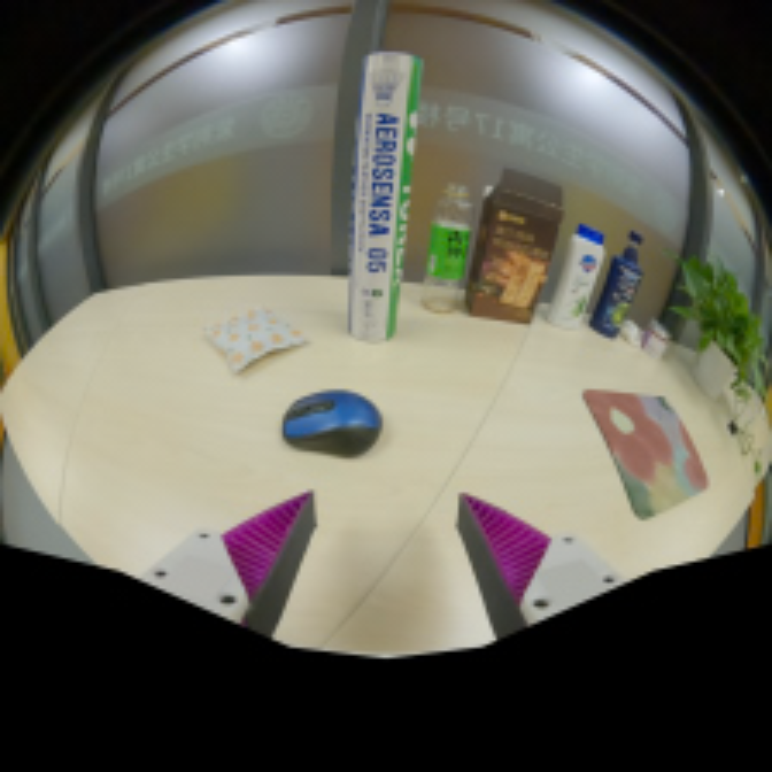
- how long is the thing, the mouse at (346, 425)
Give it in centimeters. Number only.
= 8.6
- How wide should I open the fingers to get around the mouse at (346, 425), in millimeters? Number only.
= 55
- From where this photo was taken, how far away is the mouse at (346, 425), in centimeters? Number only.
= 25.1
